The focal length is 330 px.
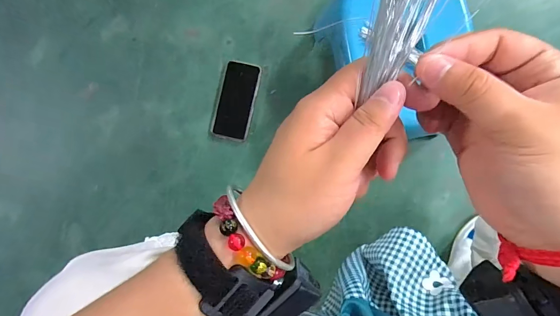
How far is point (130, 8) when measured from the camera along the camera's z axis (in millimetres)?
752

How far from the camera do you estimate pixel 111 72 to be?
735 mm

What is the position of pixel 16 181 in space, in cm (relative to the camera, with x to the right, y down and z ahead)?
(-61.7, 5.6, 76.1)

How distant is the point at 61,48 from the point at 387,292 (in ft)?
2.74

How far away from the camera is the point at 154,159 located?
71.7 cm

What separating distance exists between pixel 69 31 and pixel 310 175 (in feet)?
2.71

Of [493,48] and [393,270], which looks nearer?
[493,48]

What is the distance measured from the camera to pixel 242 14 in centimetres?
70.2

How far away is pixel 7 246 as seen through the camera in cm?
72.1

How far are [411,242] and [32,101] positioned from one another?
85.8cm

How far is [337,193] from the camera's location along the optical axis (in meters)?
0.18

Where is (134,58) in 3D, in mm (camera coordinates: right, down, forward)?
(-326, -223, 730)

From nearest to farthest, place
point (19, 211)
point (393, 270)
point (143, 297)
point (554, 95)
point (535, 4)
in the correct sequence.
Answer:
1. point (554, 95)
2. point (143, 297)
3. point (393, 270)
4. point (535, 4)
5. point (19, 211)

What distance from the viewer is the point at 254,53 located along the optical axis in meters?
0.72

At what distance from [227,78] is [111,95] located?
0.26m

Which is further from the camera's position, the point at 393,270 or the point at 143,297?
the point at 393,270

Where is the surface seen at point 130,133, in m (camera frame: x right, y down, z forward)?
(-0.329, -0.053, 0.714)

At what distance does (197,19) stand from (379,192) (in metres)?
0.54

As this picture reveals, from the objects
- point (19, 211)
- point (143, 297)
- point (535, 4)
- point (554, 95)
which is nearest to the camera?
point (554, 95)

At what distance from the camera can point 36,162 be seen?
772 millimetres

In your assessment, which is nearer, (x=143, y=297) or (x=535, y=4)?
(x=143, y=297)

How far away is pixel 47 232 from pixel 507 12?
1096mm

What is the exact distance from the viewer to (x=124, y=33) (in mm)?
746
